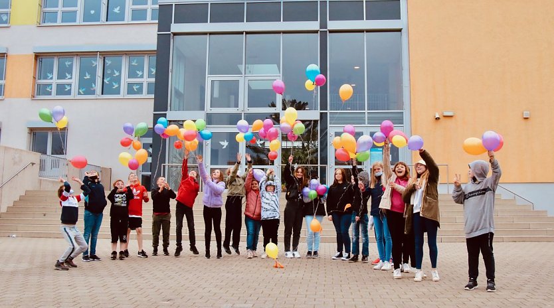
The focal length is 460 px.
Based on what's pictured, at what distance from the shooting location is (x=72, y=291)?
19.2 ft

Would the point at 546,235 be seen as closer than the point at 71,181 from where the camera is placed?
Yes

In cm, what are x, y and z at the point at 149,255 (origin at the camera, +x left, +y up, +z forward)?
(271, -216, 966)

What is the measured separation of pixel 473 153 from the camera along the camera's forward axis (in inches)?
257

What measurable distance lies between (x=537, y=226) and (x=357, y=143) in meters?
8.07

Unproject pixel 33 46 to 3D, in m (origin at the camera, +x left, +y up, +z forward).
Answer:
(11.86, 5.23, 22.22)

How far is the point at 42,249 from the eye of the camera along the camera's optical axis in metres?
10.6

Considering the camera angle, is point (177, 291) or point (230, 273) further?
point (230, 273)

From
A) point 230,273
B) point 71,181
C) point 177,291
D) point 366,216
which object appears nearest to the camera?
point 177,291

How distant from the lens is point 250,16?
1831 centimetres

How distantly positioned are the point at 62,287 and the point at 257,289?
104 inches

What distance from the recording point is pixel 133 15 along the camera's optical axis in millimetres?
22281

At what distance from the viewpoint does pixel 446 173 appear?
53.3 ft

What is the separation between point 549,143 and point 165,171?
1409 cm

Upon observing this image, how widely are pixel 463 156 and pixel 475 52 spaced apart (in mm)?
3882

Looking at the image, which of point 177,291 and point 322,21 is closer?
point 177,291

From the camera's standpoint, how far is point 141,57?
22.0 metres

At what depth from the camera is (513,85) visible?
16594 millimetres

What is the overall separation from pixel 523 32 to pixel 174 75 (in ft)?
43.8

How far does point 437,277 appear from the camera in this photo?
6793 millimetres

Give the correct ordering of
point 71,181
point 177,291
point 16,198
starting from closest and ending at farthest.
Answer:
point 177,291
point 16,198
point 71,181

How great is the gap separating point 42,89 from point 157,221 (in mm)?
16088

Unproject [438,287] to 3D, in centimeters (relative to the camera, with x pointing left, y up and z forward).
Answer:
(-225, -185, 634)
